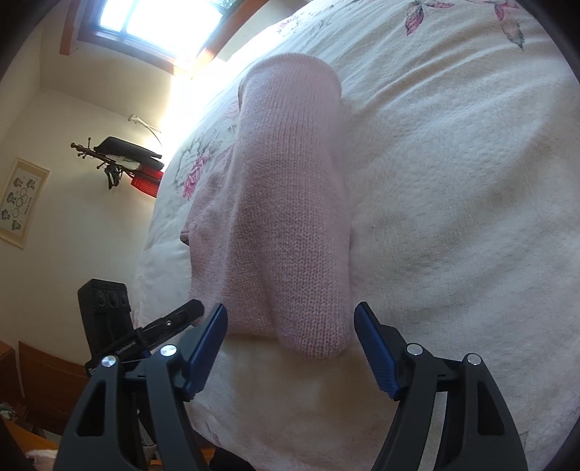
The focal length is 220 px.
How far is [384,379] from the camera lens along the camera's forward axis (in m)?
0.07

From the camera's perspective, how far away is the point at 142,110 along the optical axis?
1866mm

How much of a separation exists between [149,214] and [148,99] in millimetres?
1305

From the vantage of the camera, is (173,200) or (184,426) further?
(173,200)

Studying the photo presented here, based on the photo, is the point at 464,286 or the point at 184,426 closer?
the point at 184,426

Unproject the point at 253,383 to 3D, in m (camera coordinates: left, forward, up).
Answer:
(0.037, 0.188, -0.149)

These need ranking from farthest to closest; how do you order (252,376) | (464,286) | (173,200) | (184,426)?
(173,200) > (252,376) > (464,286) > (184,426)

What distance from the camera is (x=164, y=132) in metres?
2.21

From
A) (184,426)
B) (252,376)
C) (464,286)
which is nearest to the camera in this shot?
(184,426)

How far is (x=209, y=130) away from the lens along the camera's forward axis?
507mm

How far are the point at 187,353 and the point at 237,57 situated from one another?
1.19m

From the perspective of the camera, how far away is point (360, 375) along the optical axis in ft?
0.39

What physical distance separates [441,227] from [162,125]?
2.90 metres

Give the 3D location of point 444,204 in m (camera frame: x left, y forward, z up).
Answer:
(-0.091, 0.109, 0.020)

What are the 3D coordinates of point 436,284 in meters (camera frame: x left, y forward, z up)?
(-0.080, 0.102, -0.026)

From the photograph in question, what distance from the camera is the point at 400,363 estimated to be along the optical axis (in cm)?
6.7

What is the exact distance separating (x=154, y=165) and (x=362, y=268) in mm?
2245

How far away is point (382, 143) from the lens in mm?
157

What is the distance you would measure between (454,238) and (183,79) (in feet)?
8.18

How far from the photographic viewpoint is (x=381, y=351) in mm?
77

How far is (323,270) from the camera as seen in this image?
0.434ft

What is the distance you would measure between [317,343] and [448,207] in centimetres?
11.3

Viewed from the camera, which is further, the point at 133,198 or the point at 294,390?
the point at 133,198
